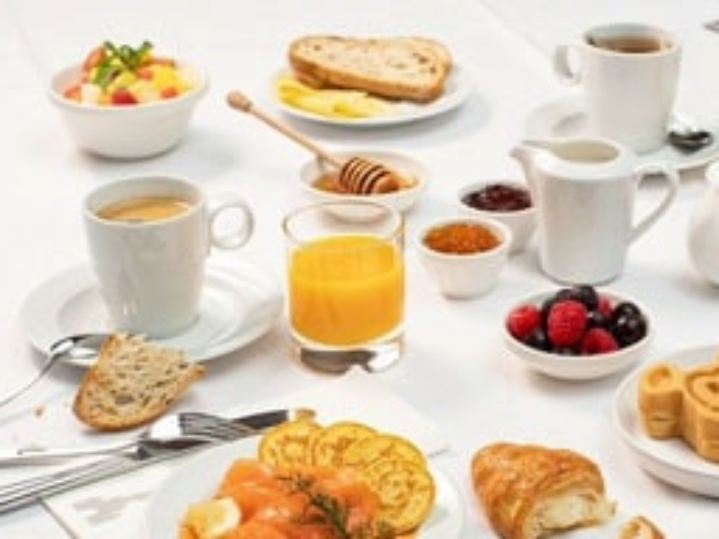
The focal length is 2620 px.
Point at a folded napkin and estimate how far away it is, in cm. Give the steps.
Pixel: (130, 492)
Opposite edges: (66, 529), (400, 400)
Span in pixels = sqrt((400 - 66)**2 + (529 - 400)**2) = 358 px
Actual span ~ 19.2 cm
Distance from the camera = focal length * actual span / span in pixels = 2620 * 19.2 / 358 = 140.5 cm
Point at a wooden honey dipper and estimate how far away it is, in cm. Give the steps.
Pixel: (346, 169)
Opposite edges: (226, 96), (397, 189)
Span in pixels = sqrt((397 - 226)**2 + (189 - 96)**2) = 195 px
Actual span ~ 13.1 cm
Distance from the camera = focal length * actual span / span in pixels = 2620 * 13.1 / 195 = 176.0 cm
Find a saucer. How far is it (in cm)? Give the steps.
Pixel: (203, 341)
Opposite edges: (21, 310), (282, 307)
Span in pixels = sqrt((282 - 21)**2 + (310 - 307)**2) = 261 px
Actual span ~ 16.0 cm
Distance from the camera = focal length * actual span / span in pixels = 2620 * 16.0 / 261 = 160.6 cm
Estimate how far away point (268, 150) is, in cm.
189.2
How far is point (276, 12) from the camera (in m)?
2.186
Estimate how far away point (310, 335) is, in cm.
155.6
